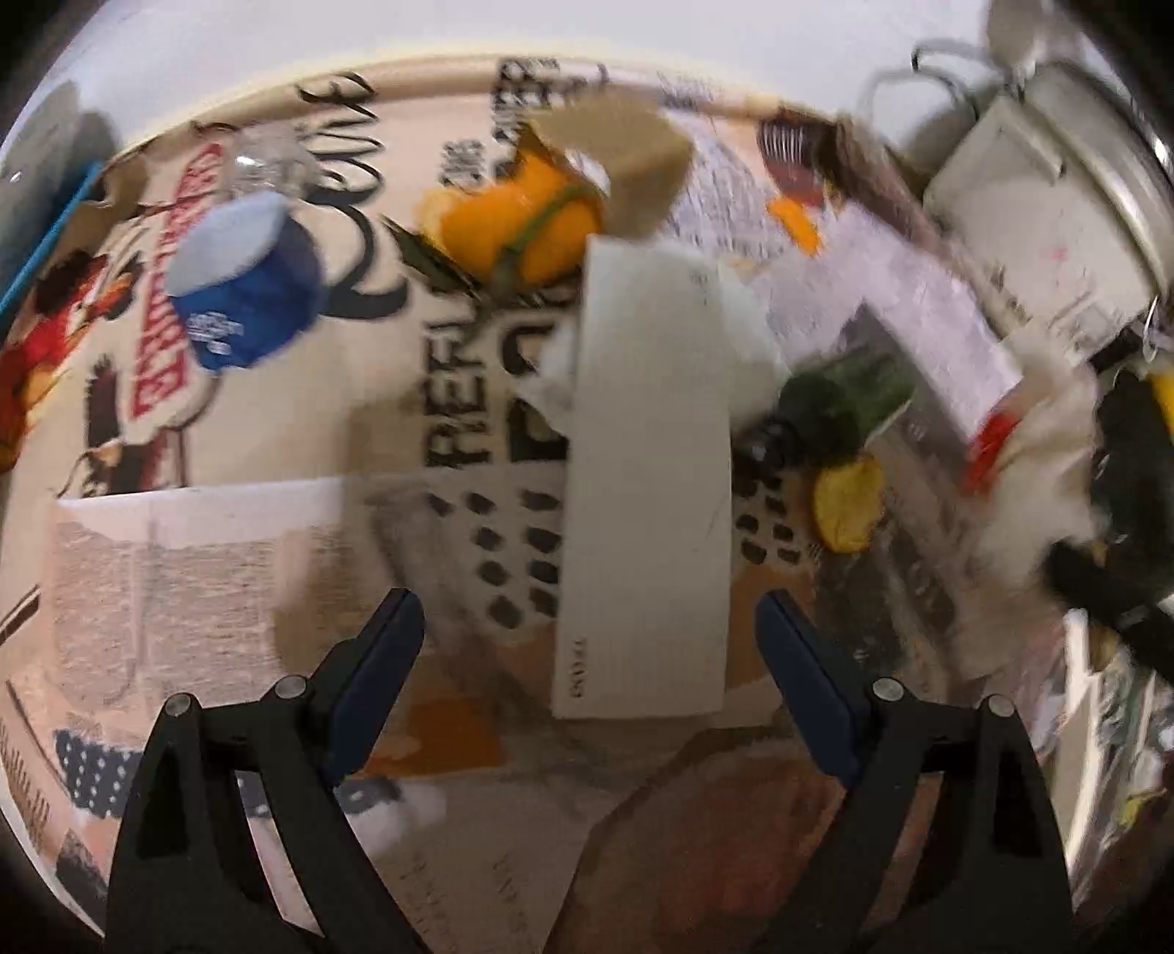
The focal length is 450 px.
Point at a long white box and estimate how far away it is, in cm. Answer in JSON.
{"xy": [646, 485], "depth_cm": 12.9}
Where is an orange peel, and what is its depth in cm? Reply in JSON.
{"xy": [514, 221], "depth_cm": 13.7}
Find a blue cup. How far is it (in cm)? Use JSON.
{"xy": [243, 294], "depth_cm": 11.6}
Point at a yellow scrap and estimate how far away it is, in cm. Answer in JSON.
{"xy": [848, 507], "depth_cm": 16.0}
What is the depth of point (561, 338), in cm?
15.2
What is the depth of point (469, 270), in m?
0.15
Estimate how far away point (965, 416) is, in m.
0.22
